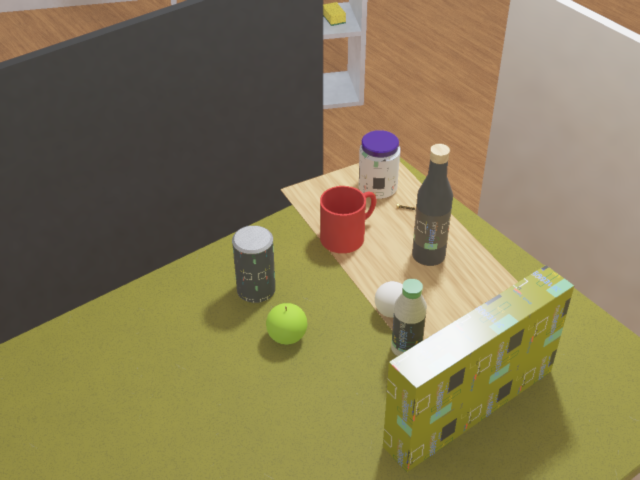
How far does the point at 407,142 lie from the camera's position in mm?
3088

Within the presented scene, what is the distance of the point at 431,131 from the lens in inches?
123.42

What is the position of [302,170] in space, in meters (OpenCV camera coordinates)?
(-0.040, -0.160, 2.054)

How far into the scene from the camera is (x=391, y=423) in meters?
1.227

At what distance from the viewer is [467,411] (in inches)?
49.86

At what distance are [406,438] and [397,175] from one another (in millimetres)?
610

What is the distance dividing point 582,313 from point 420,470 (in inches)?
16.48

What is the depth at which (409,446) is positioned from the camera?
121.1cm

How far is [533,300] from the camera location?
4.049 ft

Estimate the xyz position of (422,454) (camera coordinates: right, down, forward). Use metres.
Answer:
(0.144, 0.302, 1.252)

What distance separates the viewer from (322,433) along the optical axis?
4.273 feet

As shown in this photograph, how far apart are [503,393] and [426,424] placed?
0.169m

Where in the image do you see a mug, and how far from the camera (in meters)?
(344, 226), 1.538 meters

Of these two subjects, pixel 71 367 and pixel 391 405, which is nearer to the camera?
pixel 391 405

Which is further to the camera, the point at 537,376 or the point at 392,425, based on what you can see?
the point at 537,376

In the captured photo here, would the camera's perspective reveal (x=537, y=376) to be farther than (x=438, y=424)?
Yes

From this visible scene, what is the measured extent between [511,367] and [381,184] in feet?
1.656

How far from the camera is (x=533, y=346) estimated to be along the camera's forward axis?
128.5 cm

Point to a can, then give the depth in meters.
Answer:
[254, 264], 1.429 meters
